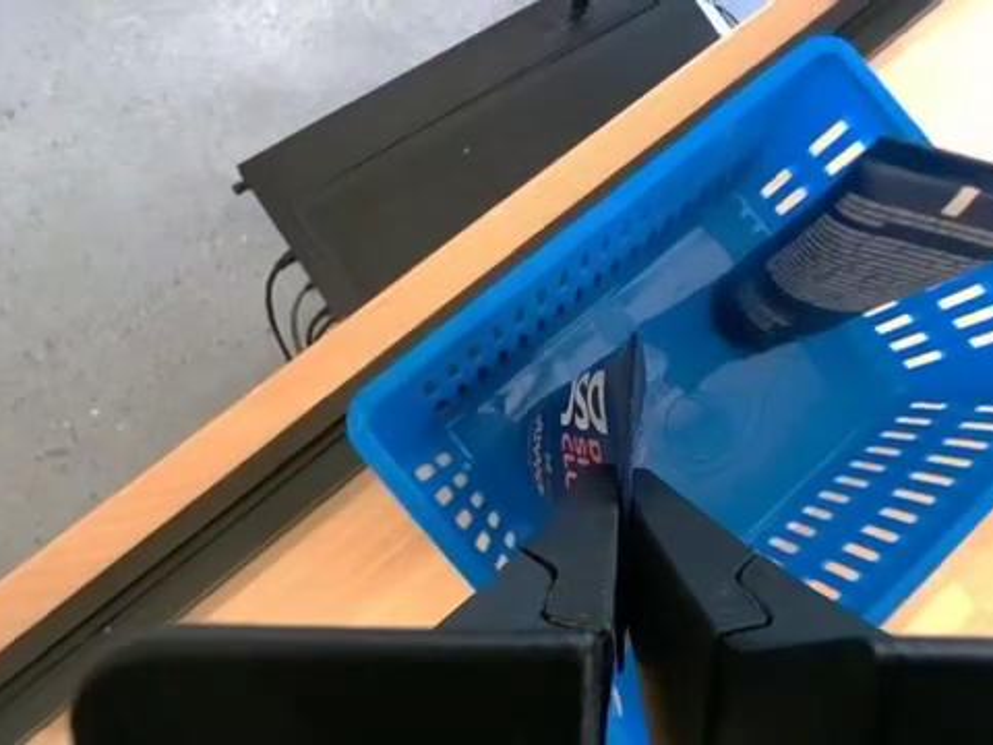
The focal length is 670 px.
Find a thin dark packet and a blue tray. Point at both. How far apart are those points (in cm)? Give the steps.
Thin dark packet: at (927, 214), depth ~ 12.3 cm
Blue tray: at (849, 441), depth ~ 21.0 cm
Offset in the image plane ~ 5.6 cm
Depth offset = 21.0 - 12.3 = 8.7 cm
Distance = sqrt(offset in the image plane**2 + depth offset**2) = sqrt(5.6**2 + 8.7**2) = 10.3 cm
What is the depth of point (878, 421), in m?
0.209
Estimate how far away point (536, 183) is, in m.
0.208
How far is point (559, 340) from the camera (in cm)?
19.9
